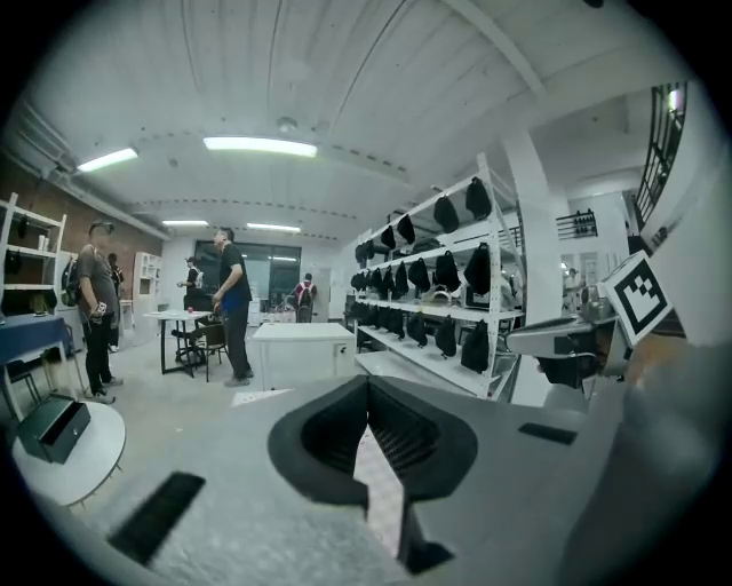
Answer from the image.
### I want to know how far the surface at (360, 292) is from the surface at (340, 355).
1.25 m

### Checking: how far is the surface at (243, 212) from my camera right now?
3.11 m

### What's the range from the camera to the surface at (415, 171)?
2.08 m

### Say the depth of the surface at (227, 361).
2.08 m

